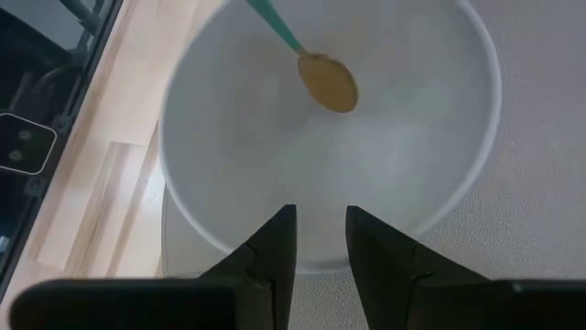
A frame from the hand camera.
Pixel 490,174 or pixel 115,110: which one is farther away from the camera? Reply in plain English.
I'd go with pixel 115,110.
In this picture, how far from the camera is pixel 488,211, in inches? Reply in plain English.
Close to 6.2 inches.
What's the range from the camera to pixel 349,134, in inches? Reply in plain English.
Maybe 7.5 inches.
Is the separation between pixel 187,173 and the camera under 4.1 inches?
No
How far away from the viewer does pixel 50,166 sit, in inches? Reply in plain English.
I'd say 10.8 inches.
